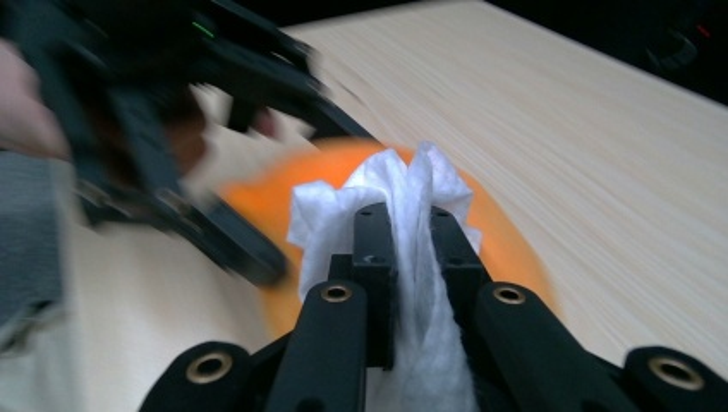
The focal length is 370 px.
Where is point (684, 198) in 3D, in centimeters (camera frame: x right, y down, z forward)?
(25.4, -0.6, 29.3)

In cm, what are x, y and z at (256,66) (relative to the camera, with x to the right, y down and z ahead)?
(-4.7, -6.1, 16.2)

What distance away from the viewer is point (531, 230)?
0.26m

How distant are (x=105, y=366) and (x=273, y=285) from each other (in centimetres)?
14.4

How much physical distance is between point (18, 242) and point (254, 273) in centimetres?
131.9

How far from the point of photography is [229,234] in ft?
0.38

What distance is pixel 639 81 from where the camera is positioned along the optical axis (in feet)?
1.41

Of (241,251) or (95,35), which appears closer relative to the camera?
(241,251)

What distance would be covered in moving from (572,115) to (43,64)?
0.40m

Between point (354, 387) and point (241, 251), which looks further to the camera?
point (241, 251)

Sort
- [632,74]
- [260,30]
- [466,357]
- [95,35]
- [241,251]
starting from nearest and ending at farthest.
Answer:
[466,357] < [241,251] < [95,35] < [260,30] < [632,74]

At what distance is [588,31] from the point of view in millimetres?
1364

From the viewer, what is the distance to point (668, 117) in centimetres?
37.6

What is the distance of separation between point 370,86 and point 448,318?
14.15 inches

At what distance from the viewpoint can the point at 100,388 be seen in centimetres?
18.5

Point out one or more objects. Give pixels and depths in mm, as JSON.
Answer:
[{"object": "white wipe", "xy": [404, 198], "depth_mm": 102}]

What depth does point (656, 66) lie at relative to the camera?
1390mm

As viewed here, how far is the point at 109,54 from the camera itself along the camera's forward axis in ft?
0.44
